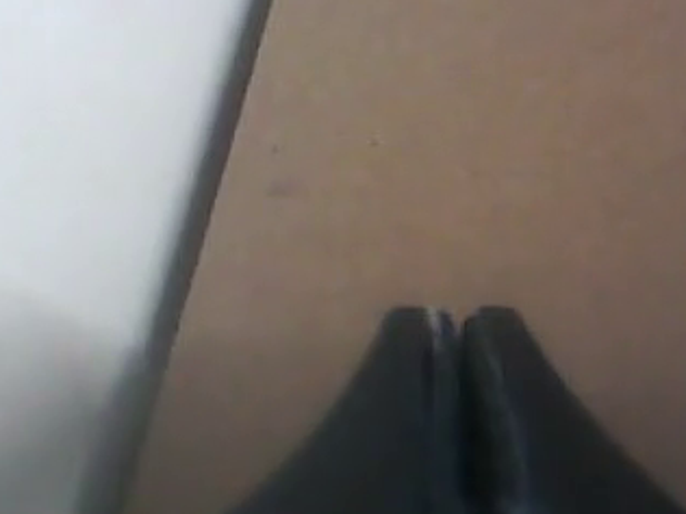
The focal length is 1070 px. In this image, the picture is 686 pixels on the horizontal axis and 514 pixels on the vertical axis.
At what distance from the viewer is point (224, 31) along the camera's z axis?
0.21 meters

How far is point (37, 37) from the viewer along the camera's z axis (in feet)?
0.57

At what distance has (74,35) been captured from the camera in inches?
7.11

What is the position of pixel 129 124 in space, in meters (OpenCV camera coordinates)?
(-0.037, -0.023, 0.188)

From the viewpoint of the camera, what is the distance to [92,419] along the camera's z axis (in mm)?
179

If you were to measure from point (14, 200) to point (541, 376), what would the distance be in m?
0.10

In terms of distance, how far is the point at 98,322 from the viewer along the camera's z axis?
0.18m

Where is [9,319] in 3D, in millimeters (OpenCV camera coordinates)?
(-49, 9, 169)

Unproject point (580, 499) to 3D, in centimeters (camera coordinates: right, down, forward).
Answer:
(1.7, 1.7, 7.7)

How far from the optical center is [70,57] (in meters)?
0.18

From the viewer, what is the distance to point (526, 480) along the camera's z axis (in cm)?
8.0

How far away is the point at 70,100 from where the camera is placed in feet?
0.59

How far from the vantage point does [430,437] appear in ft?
0.29
